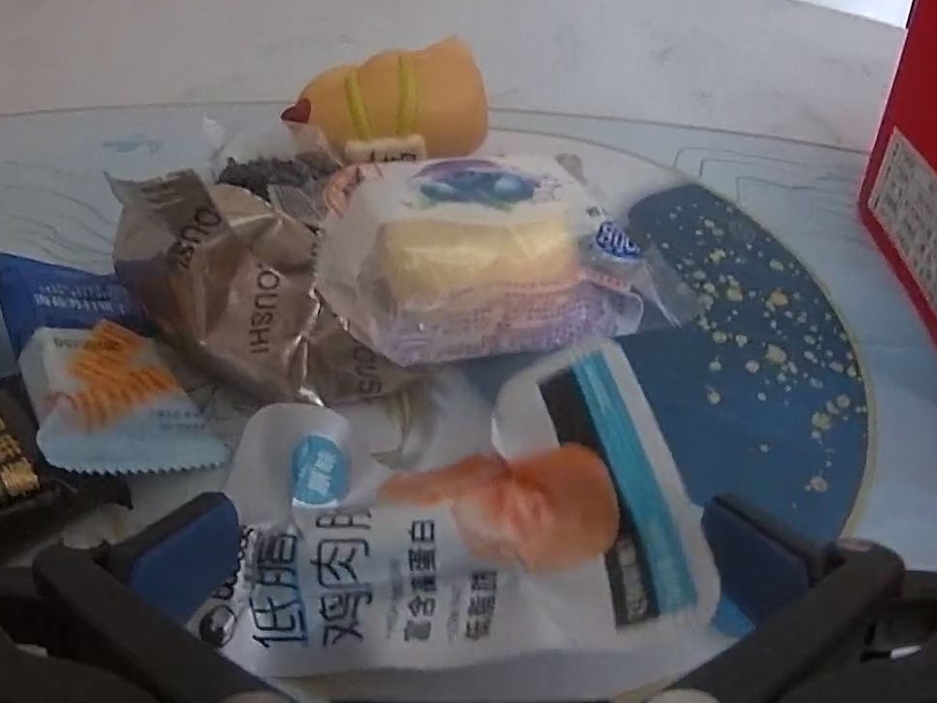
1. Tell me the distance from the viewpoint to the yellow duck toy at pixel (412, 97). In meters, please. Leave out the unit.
0.248
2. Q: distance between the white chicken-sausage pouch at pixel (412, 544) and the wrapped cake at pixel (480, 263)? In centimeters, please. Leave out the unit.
7.4
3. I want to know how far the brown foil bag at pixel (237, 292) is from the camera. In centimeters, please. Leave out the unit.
17.4
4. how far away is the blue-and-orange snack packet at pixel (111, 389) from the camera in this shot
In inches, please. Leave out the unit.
6.4
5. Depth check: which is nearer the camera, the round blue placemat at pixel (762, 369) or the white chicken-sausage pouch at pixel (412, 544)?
white chicken-sausage pouch
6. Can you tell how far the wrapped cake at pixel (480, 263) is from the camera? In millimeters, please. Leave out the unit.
183
